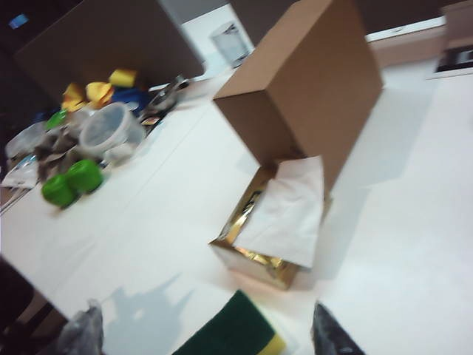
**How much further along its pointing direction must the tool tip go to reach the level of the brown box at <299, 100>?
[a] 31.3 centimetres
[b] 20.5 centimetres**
[a]

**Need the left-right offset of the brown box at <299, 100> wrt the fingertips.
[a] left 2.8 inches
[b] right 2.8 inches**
[b]

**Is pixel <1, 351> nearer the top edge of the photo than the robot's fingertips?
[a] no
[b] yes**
[a]

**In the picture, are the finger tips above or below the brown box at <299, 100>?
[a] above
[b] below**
[b]

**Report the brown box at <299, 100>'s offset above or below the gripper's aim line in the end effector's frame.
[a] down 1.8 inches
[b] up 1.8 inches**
[a]

